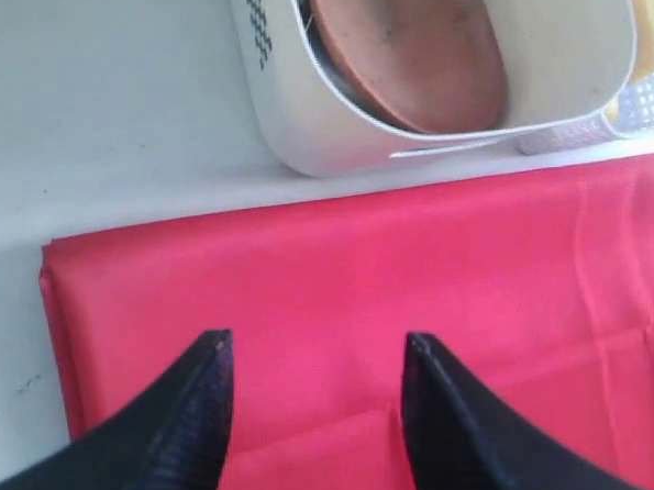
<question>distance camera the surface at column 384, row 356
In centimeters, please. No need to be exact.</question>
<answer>36</answer>
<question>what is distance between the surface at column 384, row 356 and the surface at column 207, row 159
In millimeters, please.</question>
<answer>172</answer>
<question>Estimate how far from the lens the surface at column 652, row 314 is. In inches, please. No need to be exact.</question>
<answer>17</answer>
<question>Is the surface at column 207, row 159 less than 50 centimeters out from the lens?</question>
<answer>yes</answer>
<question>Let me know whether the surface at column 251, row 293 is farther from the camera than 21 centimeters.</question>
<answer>yes</answer>
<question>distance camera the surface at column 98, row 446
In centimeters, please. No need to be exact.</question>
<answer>7</answer>
